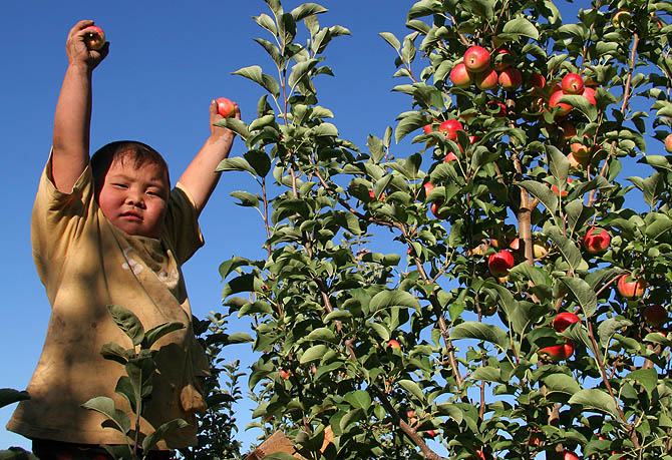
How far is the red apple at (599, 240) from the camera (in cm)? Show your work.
Opposite edges: (584, 240), (610, 240)
Physical size ≈ 11.3 cm
Apparent size = 610 - 584 = 26 px
Focal length ≈ 660 px
Distance = focal length * physical size / apparent size = 660 * 11.3 / 26 = 286.8 cm
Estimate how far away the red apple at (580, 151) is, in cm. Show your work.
Opposite edges: (570, 151), (589, 151)
Physical size ≈ 8.6 cm
Apparent size = 589 - 570 = 19 px
Distance = focal length * physical size / apparent size = 660 * 8.6 / 19 = 298.7 cm
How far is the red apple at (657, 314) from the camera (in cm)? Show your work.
Opposite edges: (644, 316), (668, 316)
Physical size ≈ 10.6 cm
Apparent size = 668 - 644 = 24 px
Distance = focal length * physical size / apparent size = 660 * 10.6 / 24 = 291.5 cm
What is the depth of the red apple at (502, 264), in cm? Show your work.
Opposite edges: (487, 263), (514, 263)
Physical size ≈ 11.7 cm
Apparent size = 514 - 487 = 27 px
Distance = focal length * physical size / apparent size = 660 * 11.7 / 27 = 286.0 cm
